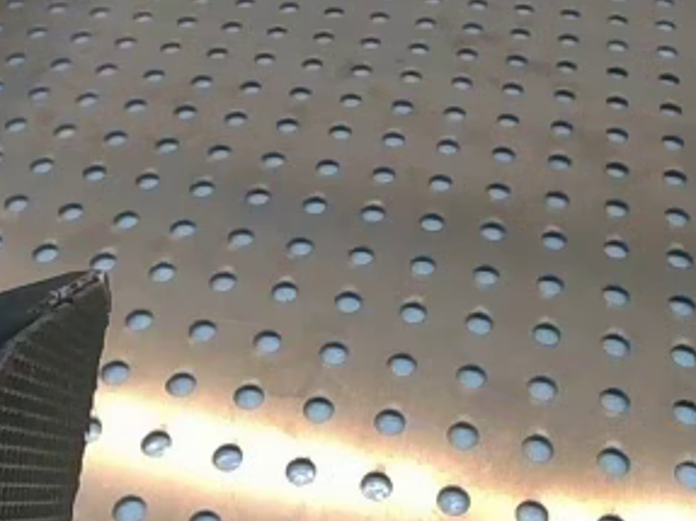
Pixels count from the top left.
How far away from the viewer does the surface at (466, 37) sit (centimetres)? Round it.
33 cm, roughly.
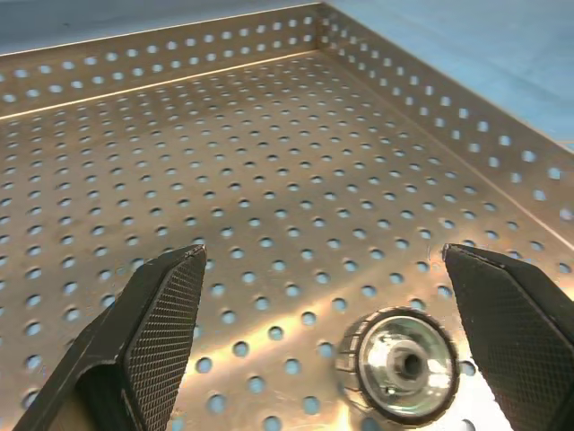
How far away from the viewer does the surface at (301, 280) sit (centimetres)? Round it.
18 cm, roughly.
